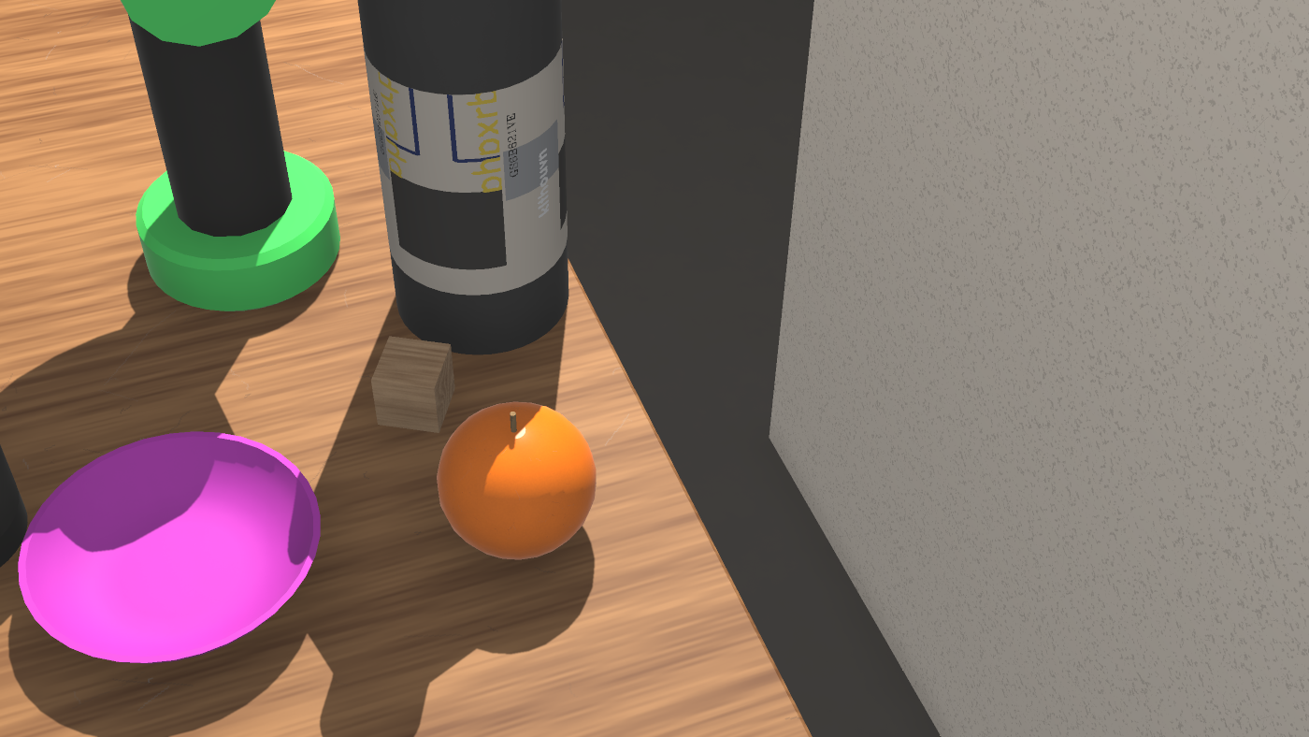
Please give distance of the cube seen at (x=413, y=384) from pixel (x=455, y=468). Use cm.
7.8 centimeters
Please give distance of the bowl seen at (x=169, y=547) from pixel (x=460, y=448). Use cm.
14.0 centimeters
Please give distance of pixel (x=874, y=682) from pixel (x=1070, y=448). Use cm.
44.7 centimeters
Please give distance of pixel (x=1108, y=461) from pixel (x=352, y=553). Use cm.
53.5 centimeters
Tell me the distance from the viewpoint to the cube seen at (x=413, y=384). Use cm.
73.0 centimeters
